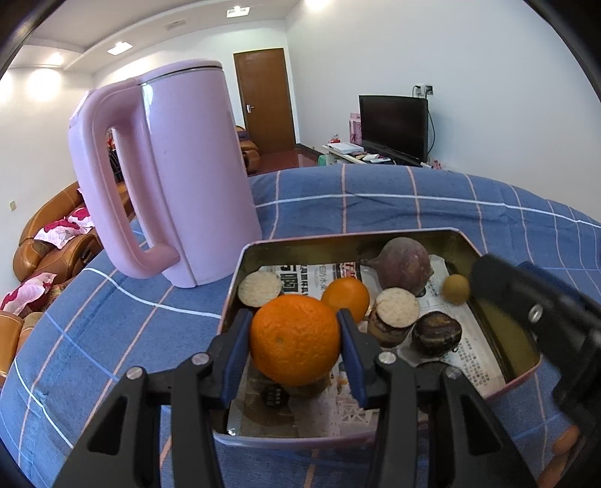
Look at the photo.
The real width of the orange seen at (295, 332) is roughly 0.042 m.
The camera sees the orange seen at (295, 332) at a depth of 0.094 m.
